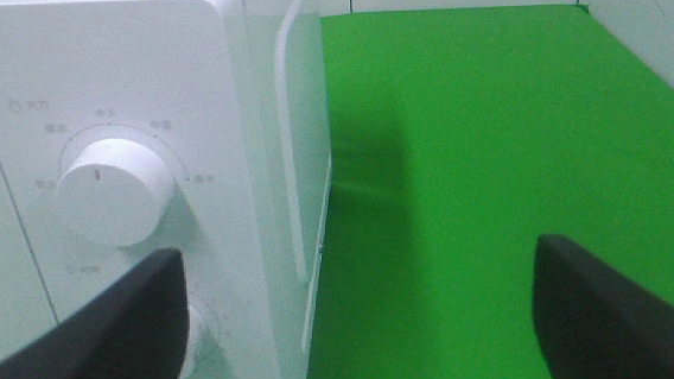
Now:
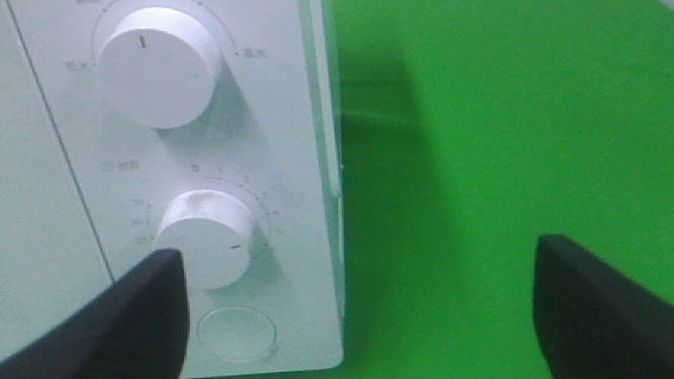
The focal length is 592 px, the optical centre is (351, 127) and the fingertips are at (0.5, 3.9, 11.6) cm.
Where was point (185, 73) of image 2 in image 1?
[134, 201]
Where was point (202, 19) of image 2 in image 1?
[156, 149]
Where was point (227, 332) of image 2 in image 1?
out of view
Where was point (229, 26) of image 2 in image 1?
[181, 155]
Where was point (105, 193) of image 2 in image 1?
[68, 291]
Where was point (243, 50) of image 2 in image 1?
[194, 176]
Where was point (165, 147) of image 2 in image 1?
[123, 256]
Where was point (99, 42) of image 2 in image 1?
[64, 166]
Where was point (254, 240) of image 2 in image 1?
[203, 343]
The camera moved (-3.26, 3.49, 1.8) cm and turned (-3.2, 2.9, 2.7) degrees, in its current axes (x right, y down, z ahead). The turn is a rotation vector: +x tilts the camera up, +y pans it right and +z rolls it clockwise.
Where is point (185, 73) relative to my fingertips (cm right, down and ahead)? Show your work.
Same point in image 1: (134, 201)
Lens distortion: small
With the camera's turn undone = (134, 201) rotated by (3.2, -2.9, -2.7) degrees = (104, 180)
Shift in y = 180 - 73 = 107 px
Pixels from centre = 180 - 127 = 53 px
Depth = (focal length * move down - pixels from centre * move ahead) / shift = (592 * 3.49 - 53 * 1.8) / 107 = (2066.08 - 95.4) / 107 = 1970.68 / 107 = 18.4 cm
Right of the camera = (x - centre x) * depth / focal length = (185 - 351) * 18.4 / 592 = -5.2 cm
Down from the camera = (y - centre y) * depth / focal length = (73 - 127) * 18.4 / 592 = -1.7 cm
From the fingertips = (right, down, depth) - fingertips = (-5.2, -1.7, 18.4) - (0.5, 3.9, 11.6) = (-5.7, -5.6, 6.8) cm
Is that point where the fingertips would close? no
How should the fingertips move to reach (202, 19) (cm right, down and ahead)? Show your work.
Same point in image 1: (156, 149)
Lens distortion: small
With the camera's turn undone = (156, 149) rotated by (3.2, -2.9, -2.7) degrees = (123, 126)
Shift in y = 126 - 19 = 107 px
Pixels from centre = 126 - 127 = -1 px
Depth = (focal length * move down - pixels from centre * move ahead) / shift = (592 * 3.49 - (-1) * 1.8) / 107 = (2066.08 - (-1.8)) / 107 = 2067.88 / 107 = 19.3 cm
Right of the camera = (x - centre x) * depth / focal length = (202 - 351) * 19.3 / 592 = -4.9 cm
Down from the camera = (y - centre y) * depth / focal length = (19 - 127) * 19.3 / 592 = -3.5 cm
From the fingertips = (right, down, depth) - fingertips = (-4.9, -3.5, 19.3) - (0.5, 3.9, 11.6) = (-5.4, -7.4, 7.7) cm
Is that point where the fingertips would close? no
